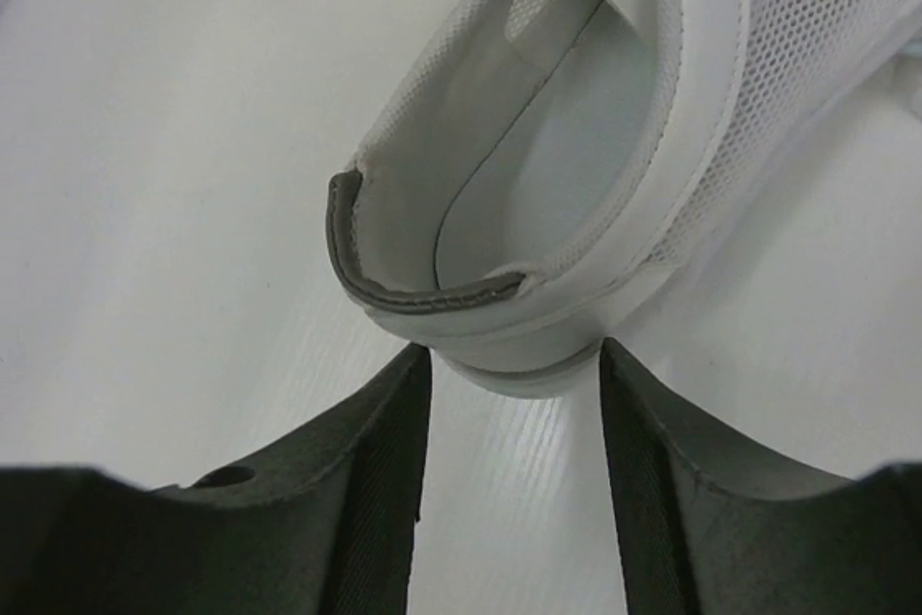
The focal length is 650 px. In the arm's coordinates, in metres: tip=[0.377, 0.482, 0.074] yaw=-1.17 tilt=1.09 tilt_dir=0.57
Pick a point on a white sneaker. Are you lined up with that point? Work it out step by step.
White sneaker: pixel (687, 7)
Where the gripper would land if lowered vertically: (514, 354)
Offset right in the image ≈ 0.046 m
Offset up in the image ≈ 0.057 m
Image right, in the arm's axes = (cos(yaw), sin(yaw)) = (cos(-1.17), sin(-1.17)) = (0.390, -0.921)
Image up, in the arm's axes = (-sin(yaw), cos(yaw)) = (0.921, 0.390)
Move = offset right × image right + offset up × image up = 0.046 × (0.390, -0.921) + 0.057 × (0.921, 0.390) = (0.070, -0.020) m
New position = tip + move = (0.377, 0.482) + (0.070, -0.020) = (0.447, 0.462) m
Length of the move = √(0.070² + (-0.020)²) = 0.073 m
Lined up (within 0.02 m)? 0.073 ≥ 0.02, so no
